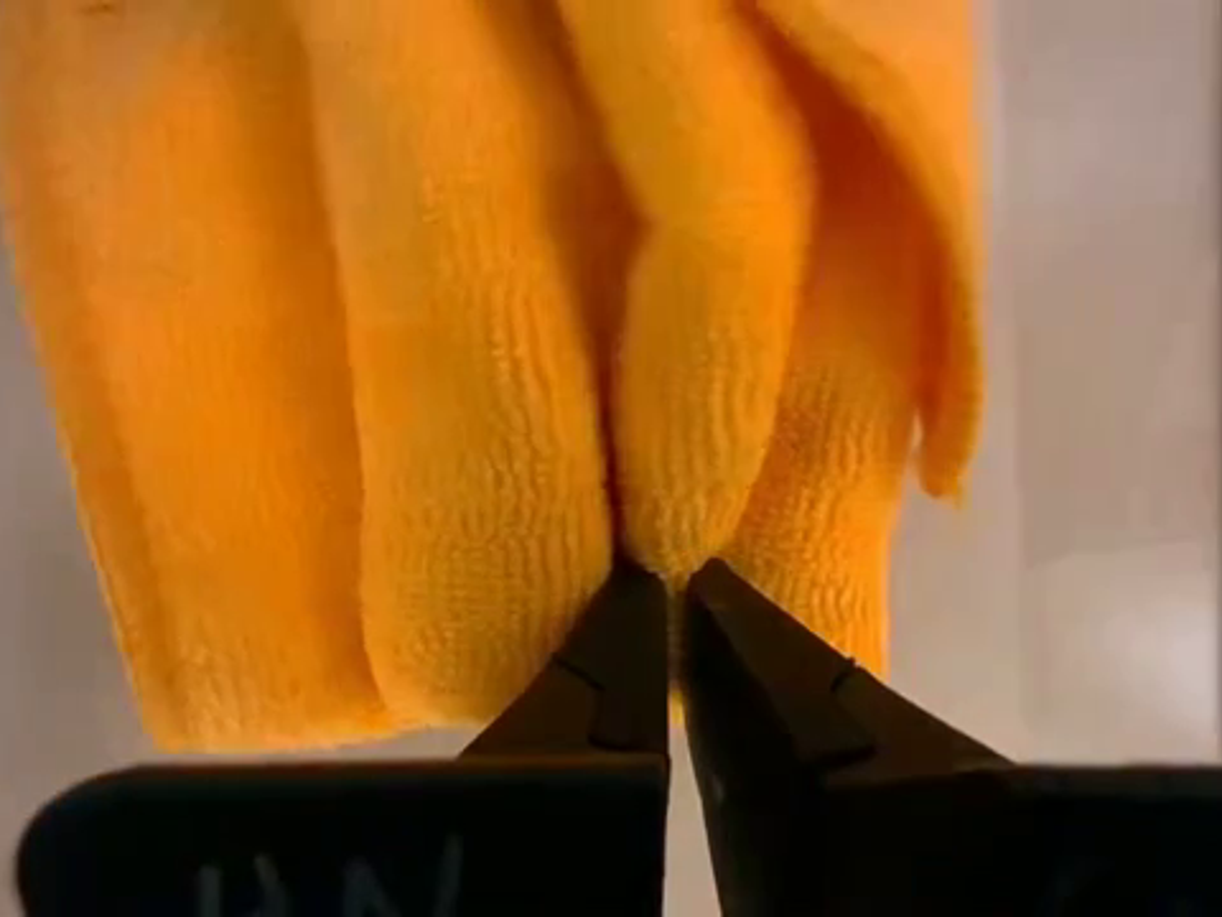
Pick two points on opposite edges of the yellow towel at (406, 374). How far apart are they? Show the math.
Physical size ~ 12.2 cm
Opposite edges: (47, 374), (978, 374)
Size in pixels = 978 - 47 = 931 px
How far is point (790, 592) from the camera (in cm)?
10.9
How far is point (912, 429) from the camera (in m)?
0.12
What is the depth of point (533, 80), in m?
0.10
